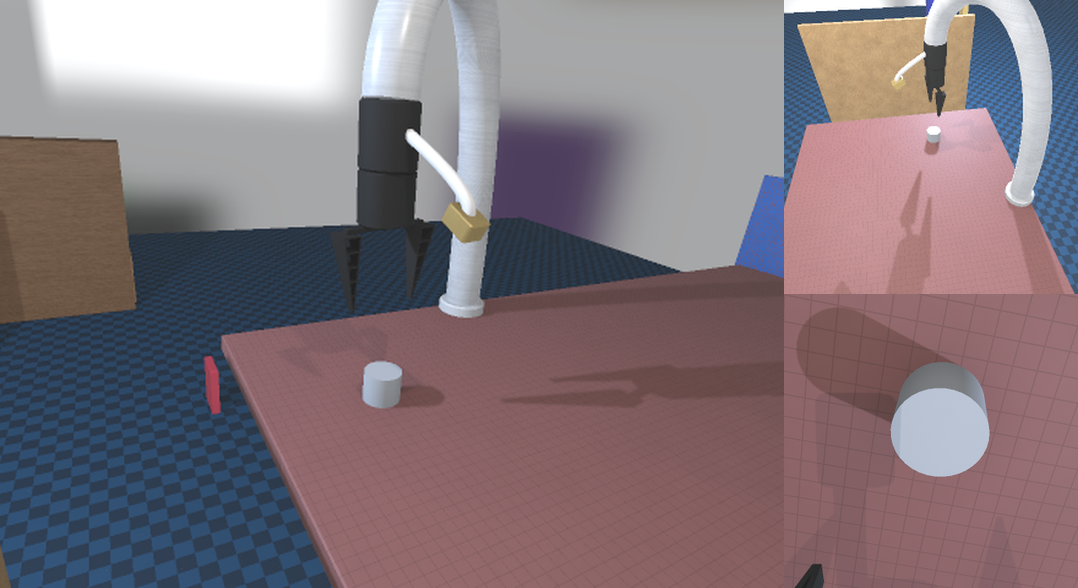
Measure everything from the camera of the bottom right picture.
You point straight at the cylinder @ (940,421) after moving 0.2 in left and 0.5 in up.
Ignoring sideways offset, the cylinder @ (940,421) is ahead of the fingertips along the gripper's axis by 3.8 in.
